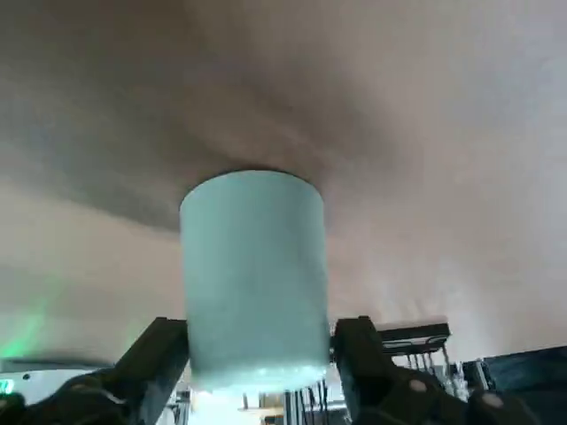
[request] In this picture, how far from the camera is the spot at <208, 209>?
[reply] 14 cm
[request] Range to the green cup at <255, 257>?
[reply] 13 cm
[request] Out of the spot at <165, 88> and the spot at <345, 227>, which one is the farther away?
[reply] The spot at <345, 227>
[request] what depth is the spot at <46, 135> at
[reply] 13 cm
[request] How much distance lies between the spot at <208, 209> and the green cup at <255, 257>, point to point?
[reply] 3 cm
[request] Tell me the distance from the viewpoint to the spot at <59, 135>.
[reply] 13 cm
